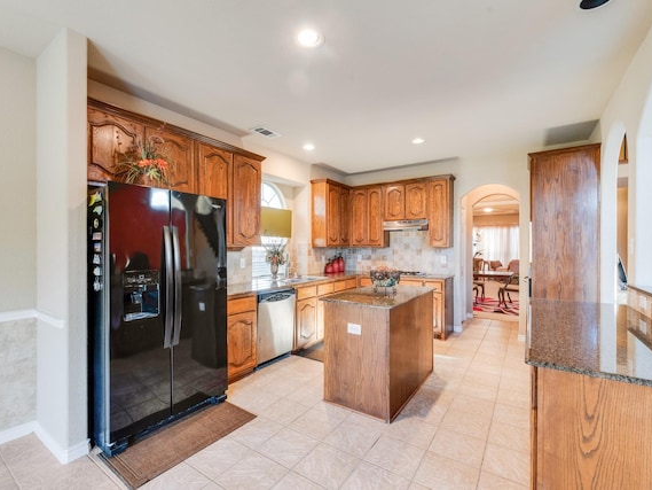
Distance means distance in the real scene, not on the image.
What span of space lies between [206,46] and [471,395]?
138 inches

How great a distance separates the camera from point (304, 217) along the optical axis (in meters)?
5.05

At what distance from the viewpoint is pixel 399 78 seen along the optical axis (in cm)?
251

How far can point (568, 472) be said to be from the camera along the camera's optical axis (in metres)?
1.13

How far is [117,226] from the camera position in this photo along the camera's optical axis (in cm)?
202

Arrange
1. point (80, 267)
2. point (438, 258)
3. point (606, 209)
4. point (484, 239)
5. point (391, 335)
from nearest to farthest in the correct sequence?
point (80, 267)
point (391, 335)
point (606, 209)
point (438, 258)
point (484, 239)

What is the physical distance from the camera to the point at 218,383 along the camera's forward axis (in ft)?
8.81

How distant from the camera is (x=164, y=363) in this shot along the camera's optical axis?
229 centimetres

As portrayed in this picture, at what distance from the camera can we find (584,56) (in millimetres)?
2234

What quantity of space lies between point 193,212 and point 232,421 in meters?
1.64

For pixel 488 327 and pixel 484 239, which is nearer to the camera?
pixel 488 327

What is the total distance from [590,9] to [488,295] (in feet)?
26.7

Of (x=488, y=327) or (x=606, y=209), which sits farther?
(x=488, y=327)

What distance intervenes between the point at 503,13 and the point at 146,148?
2.62 metres

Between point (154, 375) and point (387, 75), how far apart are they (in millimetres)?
2844

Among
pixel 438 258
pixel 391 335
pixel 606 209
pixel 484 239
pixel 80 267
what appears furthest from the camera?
pixel 484 239

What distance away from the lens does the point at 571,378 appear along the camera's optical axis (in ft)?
3.73

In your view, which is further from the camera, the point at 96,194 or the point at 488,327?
the point at 488,327

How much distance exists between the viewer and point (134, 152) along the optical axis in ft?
8.33

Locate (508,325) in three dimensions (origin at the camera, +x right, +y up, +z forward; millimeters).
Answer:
(3069, -1351, 5291)

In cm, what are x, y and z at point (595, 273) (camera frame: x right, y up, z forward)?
(286, -30, 334)

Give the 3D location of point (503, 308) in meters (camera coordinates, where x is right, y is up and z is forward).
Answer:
(3.92, -1.39, 6.93)

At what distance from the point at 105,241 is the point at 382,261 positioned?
437 cm
